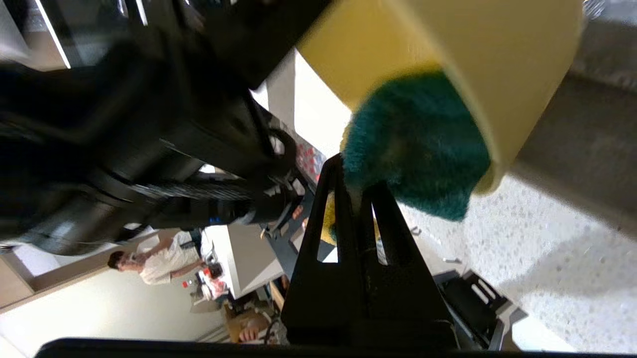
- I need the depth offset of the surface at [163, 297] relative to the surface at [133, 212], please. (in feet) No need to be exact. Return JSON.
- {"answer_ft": 10}
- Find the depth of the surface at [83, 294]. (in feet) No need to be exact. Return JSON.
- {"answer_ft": 9}
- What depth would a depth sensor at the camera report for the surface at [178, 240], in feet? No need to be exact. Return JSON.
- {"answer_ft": 10}
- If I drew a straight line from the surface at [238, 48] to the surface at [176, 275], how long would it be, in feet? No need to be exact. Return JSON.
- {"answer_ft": 11}
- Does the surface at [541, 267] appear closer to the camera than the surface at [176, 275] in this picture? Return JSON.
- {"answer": true}
